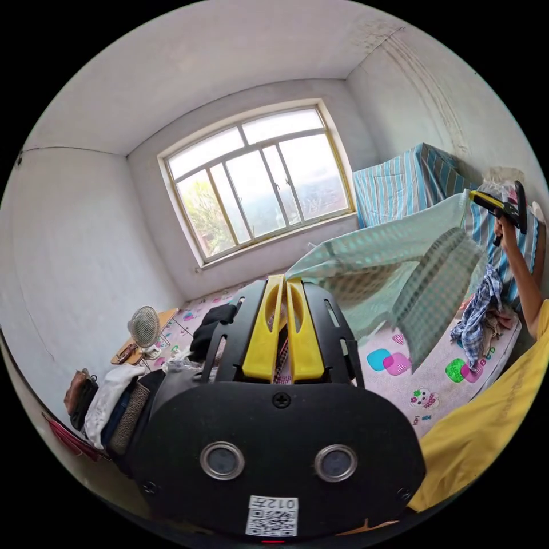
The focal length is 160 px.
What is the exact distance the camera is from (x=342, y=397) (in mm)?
46

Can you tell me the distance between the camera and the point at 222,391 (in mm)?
48

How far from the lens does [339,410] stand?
0.043 metres

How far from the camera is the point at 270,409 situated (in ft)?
0.145

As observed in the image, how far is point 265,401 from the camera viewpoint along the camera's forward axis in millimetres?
46
